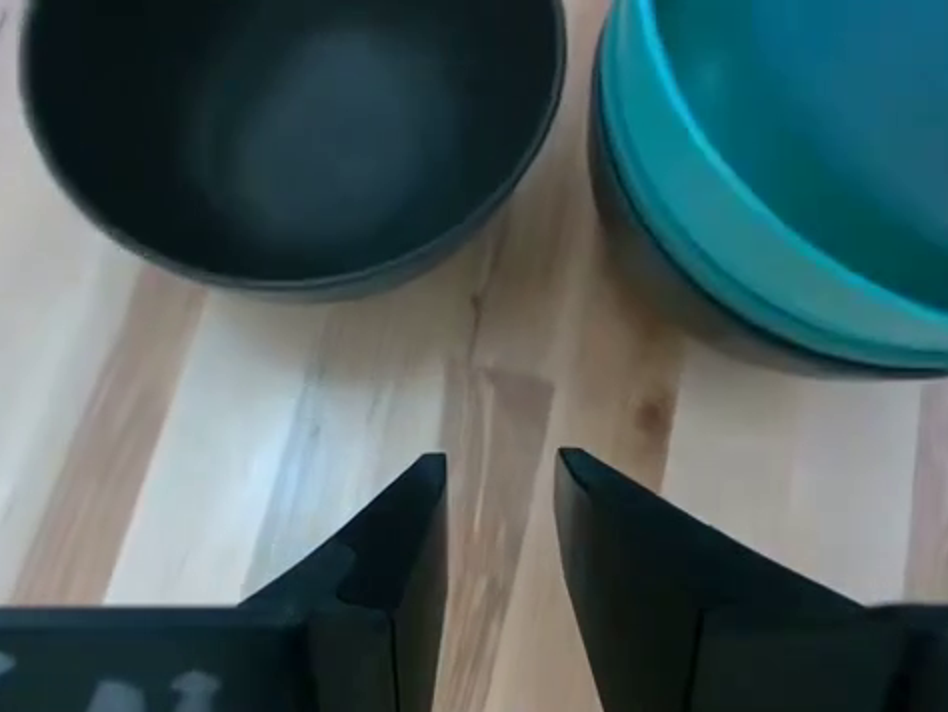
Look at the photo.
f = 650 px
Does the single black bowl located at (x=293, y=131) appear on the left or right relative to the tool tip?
left
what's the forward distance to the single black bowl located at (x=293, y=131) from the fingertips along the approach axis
6.2 inches
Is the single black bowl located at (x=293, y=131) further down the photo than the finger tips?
no
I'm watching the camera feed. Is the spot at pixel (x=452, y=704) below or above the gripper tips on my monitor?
below
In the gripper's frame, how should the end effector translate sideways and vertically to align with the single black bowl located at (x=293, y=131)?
left 2.5 inches and up 2.2 inches
